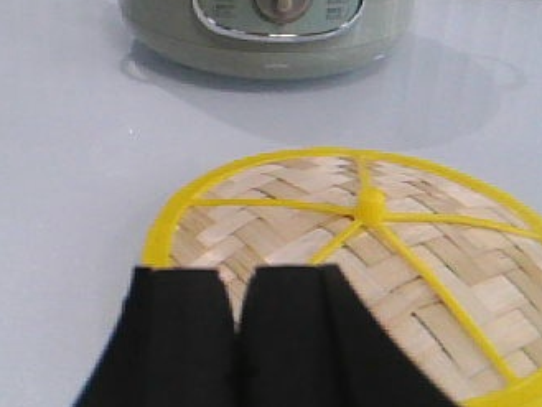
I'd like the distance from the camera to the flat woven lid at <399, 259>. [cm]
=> 37.6 centimeters.
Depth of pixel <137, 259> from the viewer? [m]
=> 0.424 meters.
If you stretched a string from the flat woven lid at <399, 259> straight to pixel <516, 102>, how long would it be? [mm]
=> 295 millimeters.
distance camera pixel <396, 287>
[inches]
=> 14.3 inches.
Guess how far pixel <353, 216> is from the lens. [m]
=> 0.397 meters.
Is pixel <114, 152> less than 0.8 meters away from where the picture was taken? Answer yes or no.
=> Yes.
